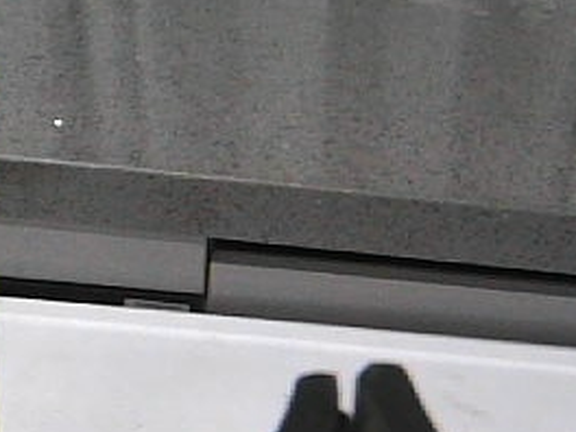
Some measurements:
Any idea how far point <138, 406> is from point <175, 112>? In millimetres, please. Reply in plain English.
About 187 millimeters, straight-line.
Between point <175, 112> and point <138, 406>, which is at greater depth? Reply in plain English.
Point <175, 112>, I'd say.
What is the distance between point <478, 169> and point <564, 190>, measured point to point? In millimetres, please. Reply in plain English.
Roughly 51 millimeters.
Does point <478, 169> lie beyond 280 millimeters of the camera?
Yes
